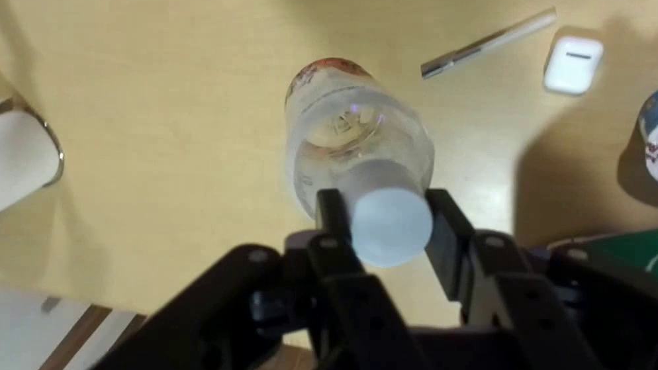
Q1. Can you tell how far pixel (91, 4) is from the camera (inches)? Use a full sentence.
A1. From the viewpoint of this photo, pixel (91, 4) is 24.3 inches away.

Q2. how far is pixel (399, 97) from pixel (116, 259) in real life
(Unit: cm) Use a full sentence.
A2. Going straight from pixel (116, 259) to pixel (399, 97) covers 57.7 centimetres.

